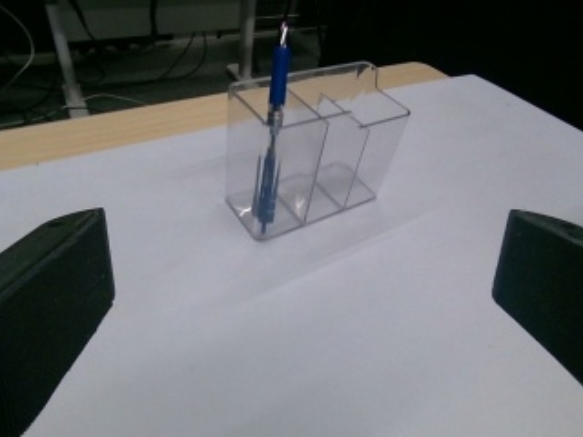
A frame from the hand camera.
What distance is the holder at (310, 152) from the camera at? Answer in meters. Close to 0.268 m.
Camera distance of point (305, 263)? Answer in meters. It's roughly 0.297 m from the lens.
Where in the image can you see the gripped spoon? I don't see a gripped spoon.
